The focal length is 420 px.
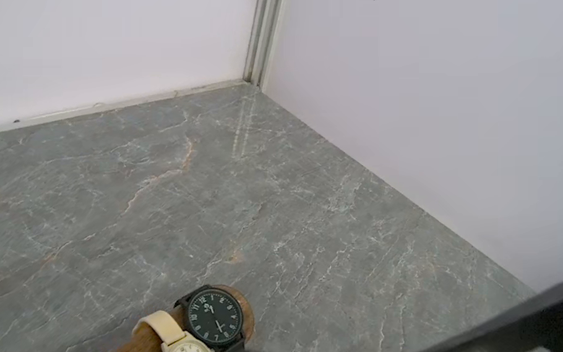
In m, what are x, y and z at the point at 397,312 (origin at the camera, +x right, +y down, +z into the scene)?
(0.127, 0.141, 0.446)

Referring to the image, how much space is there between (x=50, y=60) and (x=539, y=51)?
614 millimetres

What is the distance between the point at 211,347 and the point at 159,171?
312 mm

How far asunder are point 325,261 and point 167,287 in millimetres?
186

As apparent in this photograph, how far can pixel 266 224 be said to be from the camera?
0.501 meters

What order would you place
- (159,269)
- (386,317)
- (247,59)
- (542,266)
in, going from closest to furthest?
(159,269), (386,317), (542,266), (247,59)

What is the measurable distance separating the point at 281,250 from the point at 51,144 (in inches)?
12.09

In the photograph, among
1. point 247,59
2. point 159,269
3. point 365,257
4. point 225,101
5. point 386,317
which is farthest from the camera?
point 247,59

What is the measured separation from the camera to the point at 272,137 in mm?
667

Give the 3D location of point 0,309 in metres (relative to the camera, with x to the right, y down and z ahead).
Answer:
(-0.234, 0.104, 0.326)

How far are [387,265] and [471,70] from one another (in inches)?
11.15

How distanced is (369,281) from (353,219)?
0.338 feet

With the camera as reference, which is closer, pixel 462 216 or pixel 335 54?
pixel 462 216

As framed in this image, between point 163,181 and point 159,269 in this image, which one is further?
point 163,181

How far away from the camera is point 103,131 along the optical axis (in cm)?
55.8

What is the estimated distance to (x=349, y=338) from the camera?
1.311ft

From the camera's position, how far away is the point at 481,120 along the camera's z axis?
60.3 cm

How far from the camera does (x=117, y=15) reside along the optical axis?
1.975 ft

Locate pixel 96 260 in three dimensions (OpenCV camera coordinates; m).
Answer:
(-0.180, 0.078, 0.391)

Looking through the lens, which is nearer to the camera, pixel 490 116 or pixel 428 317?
pixel 428 317

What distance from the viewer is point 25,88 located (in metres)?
0.544

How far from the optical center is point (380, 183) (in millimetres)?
646

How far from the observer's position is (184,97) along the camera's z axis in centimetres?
69.0
